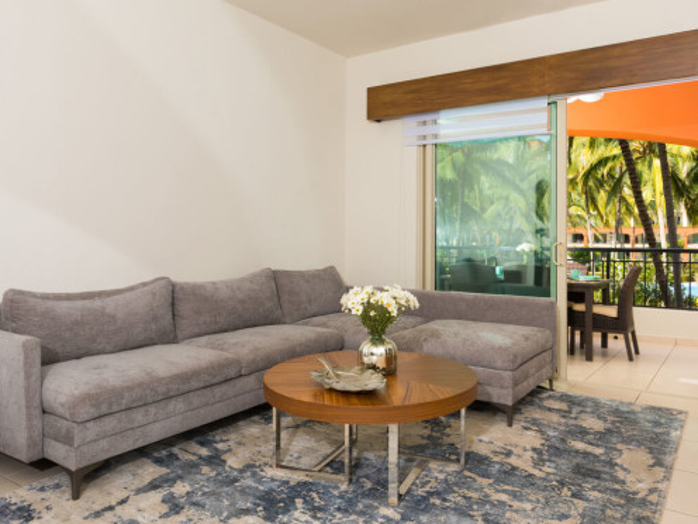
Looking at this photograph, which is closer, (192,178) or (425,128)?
(192,178)

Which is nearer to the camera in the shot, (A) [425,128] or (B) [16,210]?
(B) [16,210]

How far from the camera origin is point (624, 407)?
3606 mm

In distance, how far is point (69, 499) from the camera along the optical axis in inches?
98.2

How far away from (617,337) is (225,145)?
4.47m

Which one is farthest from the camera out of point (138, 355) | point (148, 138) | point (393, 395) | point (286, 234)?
point (286, 234)

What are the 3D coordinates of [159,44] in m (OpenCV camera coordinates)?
(-1.27, -1.48, 3.73)

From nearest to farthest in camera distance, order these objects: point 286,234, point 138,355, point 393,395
point 393,395, point 138,355, point 286,234

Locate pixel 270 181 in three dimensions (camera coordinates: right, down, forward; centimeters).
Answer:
(-64, -68, 460)

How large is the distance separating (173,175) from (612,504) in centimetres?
324

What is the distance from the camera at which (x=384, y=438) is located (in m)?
3.12

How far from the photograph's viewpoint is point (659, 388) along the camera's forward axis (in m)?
4.08

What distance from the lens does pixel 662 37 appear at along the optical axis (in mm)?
3521

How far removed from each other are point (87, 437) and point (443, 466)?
162 cm

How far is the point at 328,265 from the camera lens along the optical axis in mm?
5242

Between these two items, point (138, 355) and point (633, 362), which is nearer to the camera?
point (138, 355)

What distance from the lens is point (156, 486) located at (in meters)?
2.60

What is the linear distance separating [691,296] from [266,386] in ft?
20.9

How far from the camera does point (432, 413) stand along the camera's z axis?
2.32 meters

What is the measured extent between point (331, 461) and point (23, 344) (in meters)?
1.50

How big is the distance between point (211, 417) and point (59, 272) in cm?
123

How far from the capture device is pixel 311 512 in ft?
7.60

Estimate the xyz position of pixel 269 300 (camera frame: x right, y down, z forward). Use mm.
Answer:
(-577, 278, 4125)
